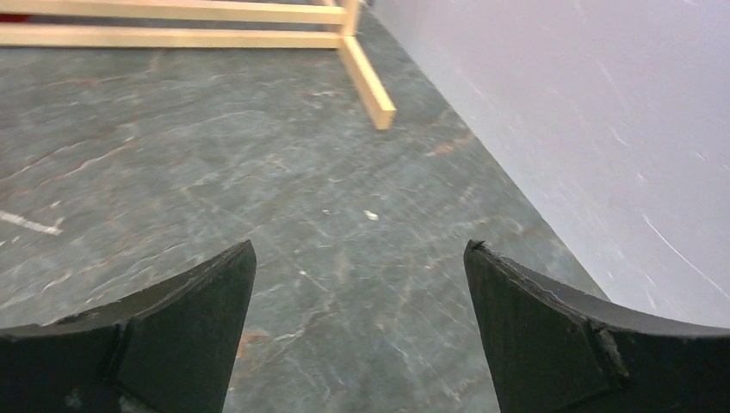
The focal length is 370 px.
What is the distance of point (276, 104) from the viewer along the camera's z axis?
0.337m

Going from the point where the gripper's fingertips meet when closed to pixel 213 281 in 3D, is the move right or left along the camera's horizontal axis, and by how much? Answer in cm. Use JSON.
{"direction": "left", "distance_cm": 4.2}

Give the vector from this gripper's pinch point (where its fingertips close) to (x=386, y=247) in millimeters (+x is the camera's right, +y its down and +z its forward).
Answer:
(18, 12, 120)

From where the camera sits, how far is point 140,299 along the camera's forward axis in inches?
3.43

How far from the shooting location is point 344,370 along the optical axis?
211mm

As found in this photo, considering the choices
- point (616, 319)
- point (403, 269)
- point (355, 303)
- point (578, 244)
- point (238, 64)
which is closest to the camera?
point (616, 319)

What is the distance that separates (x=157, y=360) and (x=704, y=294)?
1.060ft

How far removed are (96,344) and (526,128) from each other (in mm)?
352

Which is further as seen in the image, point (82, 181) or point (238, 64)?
point (238, 64)

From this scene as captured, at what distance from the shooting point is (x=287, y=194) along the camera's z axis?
27.9 cm

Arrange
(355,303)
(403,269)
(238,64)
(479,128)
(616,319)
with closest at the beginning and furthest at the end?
(616,319) < (355,303) < (403,269) < (238,64) < (479,128)

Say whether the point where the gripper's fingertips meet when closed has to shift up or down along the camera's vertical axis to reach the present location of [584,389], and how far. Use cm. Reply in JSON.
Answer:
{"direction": "down", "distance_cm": 1.8}

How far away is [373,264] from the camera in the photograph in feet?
0.847

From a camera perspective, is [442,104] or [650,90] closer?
[650,90]

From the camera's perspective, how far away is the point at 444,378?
220 mm

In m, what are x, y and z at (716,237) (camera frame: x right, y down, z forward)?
(0.226, 0.019, 0.236)

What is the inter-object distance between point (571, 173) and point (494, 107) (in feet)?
0.327

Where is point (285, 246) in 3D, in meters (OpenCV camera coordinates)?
(-0.053, 0.026, 0.252)

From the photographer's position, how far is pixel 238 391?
0.193m

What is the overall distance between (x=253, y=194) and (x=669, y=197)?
0.291 meters

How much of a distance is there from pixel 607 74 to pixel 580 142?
0.175 feet

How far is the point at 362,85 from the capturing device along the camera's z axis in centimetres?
36.3

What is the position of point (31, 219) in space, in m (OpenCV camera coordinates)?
(-0.204, 0.007, 0.226)

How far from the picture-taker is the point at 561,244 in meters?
0.307

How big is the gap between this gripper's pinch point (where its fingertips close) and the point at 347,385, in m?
0.100

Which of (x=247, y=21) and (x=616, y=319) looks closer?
(x=616, y=319)

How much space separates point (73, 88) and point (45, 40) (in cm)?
6.1
